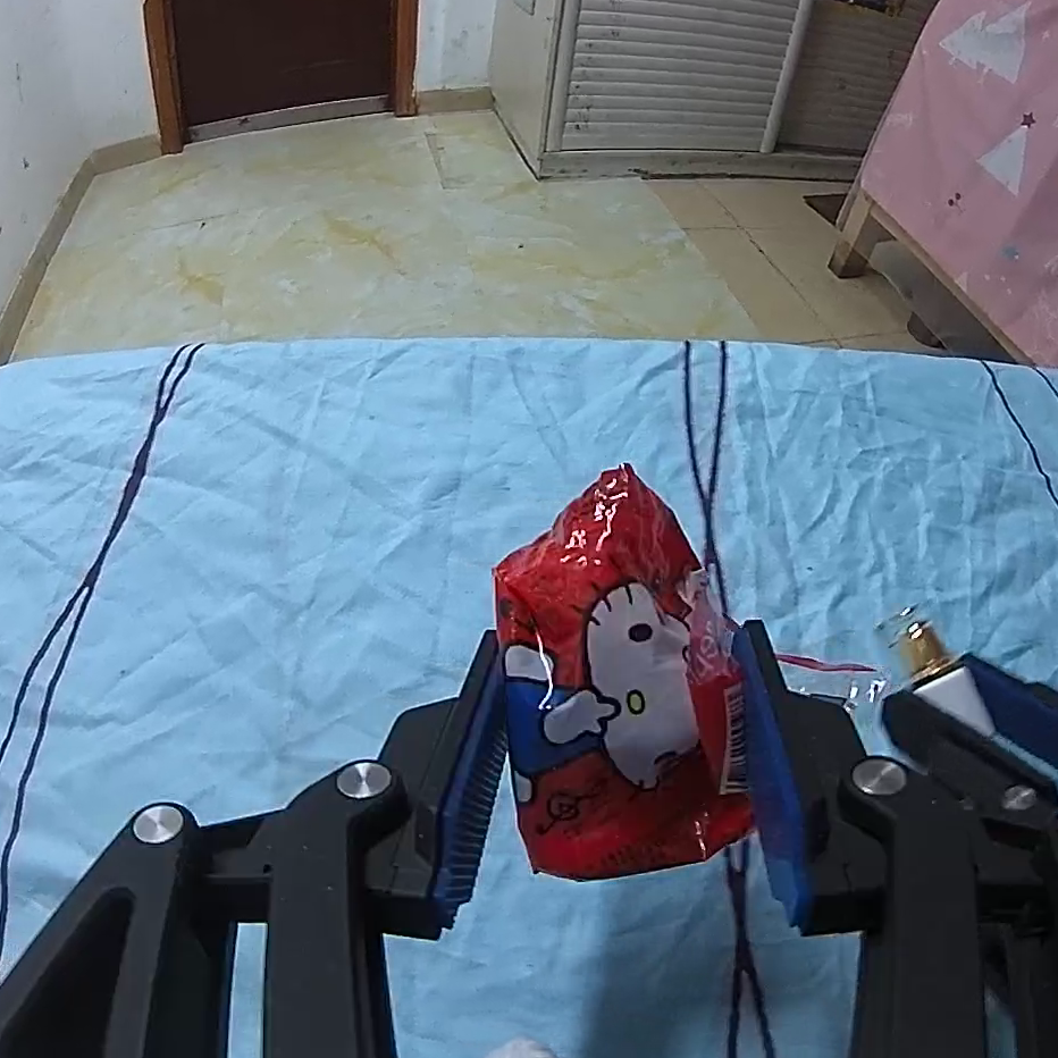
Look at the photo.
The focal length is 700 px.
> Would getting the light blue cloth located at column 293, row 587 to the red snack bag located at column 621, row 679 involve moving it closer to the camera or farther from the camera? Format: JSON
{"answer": "closer"}
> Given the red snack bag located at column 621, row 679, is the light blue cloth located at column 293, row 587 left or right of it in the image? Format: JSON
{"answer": "left"}
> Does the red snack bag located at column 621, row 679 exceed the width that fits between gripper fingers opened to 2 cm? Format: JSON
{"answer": true}
